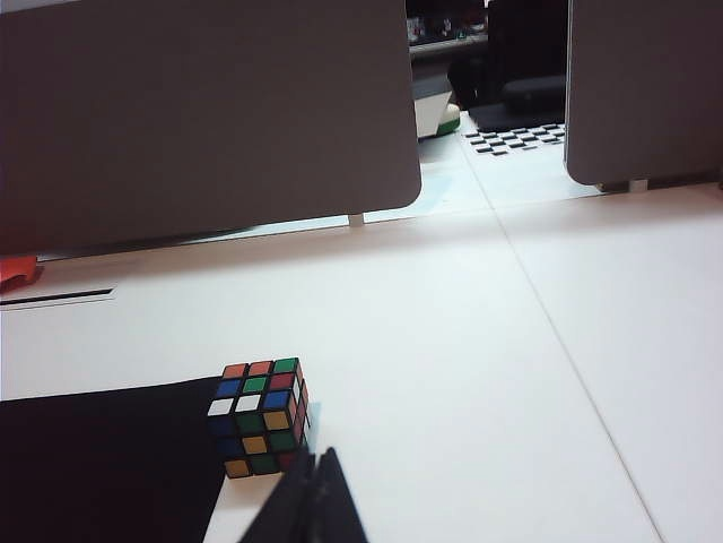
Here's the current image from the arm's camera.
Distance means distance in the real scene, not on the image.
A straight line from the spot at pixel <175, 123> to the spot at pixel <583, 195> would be 58 cm long.
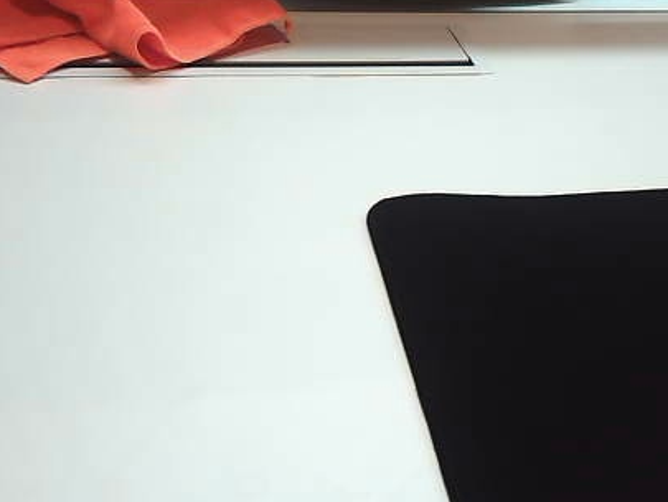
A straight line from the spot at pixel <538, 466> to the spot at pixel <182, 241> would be 21 cm long.
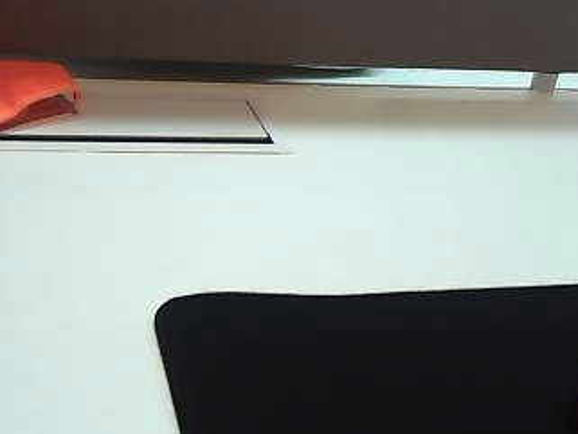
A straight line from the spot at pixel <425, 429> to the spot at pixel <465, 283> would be 14 cm long.
